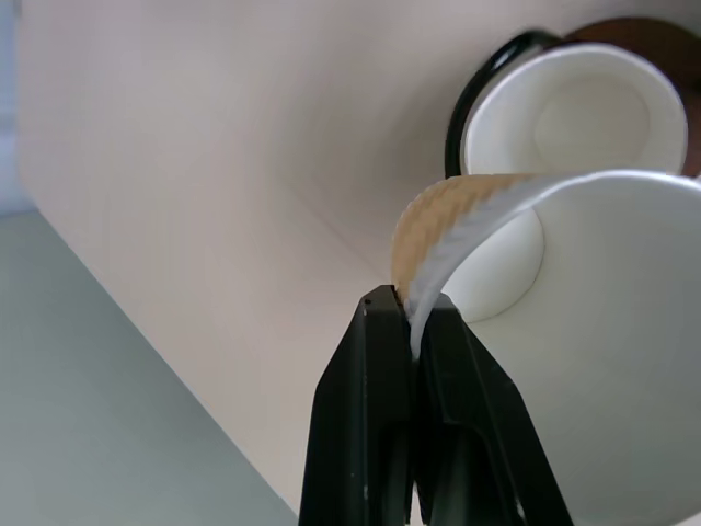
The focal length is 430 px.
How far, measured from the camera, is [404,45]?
0.930 ft

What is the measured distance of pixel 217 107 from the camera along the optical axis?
0.400 meters

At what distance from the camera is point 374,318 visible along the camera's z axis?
7.2cm

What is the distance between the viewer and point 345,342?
0.070 meters

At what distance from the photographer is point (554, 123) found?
0.228 m

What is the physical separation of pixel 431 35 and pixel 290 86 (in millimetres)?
123

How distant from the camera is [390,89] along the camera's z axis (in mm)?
299

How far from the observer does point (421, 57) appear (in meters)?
0.280

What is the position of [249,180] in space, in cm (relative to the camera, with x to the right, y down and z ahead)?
(-9.6, -8.1, 41.0)

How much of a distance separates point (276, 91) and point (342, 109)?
0.067 meters

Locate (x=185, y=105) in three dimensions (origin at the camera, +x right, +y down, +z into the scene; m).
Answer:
(-0.162, -0.157, 0.421)

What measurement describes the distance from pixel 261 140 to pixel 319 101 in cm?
7.6

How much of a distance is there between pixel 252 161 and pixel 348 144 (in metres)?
0.111

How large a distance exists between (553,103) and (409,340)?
20.4 centimetres

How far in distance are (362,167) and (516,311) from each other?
0.205 metres

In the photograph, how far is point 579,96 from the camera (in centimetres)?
21.9

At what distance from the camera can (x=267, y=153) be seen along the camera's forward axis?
0.386m

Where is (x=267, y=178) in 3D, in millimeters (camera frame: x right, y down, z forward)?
(-76, -80, 397)
